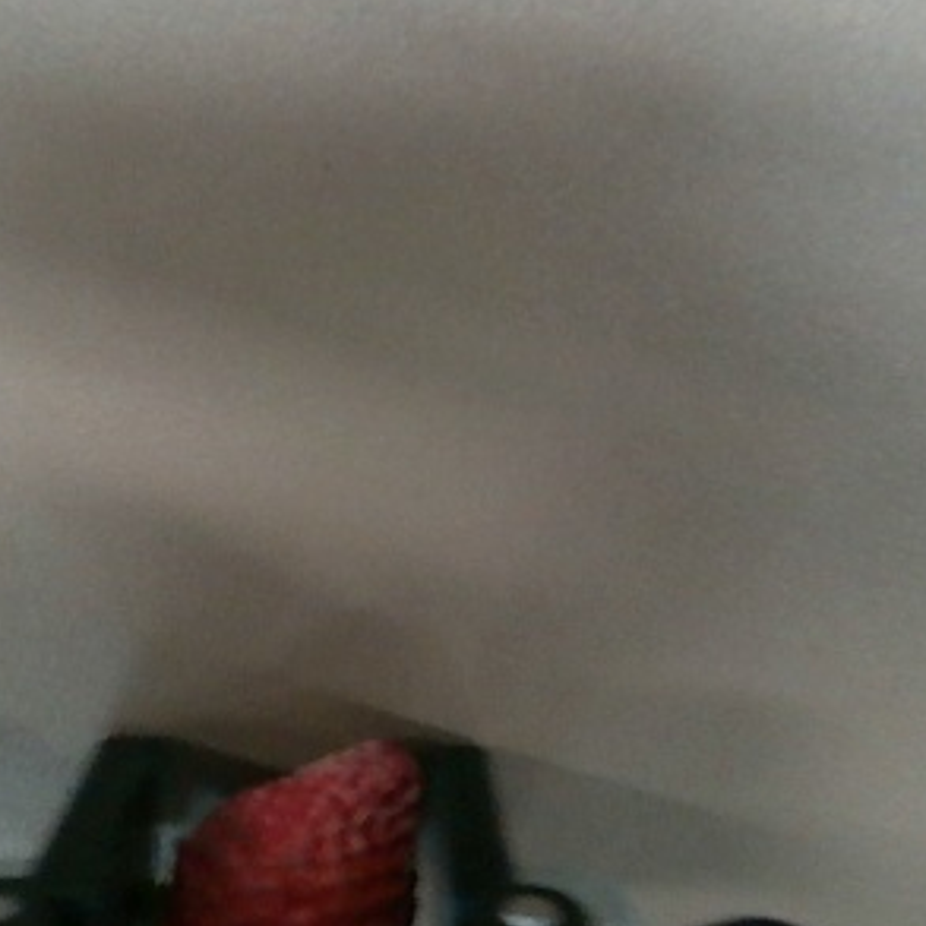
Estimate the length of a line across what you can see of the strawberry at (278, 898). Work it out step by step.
Actual size ≈ 2.7 cm
Edges: (168, 894), (411, 905)
Size in the image = √((411 - 168)² + (905 - 894)²) = 243 px
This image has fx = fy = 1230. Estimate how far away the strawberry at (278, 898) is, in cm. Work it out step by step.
Distance from the camera = focal length × actual size / size in the image = 1230 × 2.7 / 243 = 13.7 cm
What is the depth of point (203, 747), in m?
0.151
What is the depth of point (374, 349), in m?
0.133
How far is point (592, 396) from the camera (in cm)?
13.4
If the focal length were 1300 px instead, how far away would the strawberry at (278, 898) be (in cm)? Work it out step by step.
Distance from the camera = focal length × actual size / size in the image = 1300 × 2.7 / 243 = 14.4 cm
